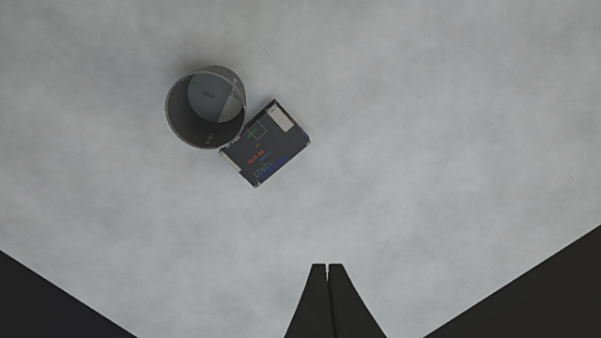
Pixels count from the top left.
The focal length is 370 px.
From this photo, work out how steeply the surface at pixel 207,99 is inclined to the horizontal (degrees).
0 degrees
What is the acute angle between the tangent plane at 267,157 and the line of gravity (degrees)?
90 degrees
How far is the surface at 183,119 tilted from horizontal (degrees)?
86 degrees
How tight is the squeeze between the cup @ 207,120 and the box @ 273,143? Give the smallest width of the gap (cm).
1.0 centimeters
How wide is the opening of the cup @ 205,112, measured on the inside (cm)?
5.6 centimeters
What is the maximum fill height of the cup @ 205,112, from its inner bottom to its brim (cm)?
5.5 centimeters
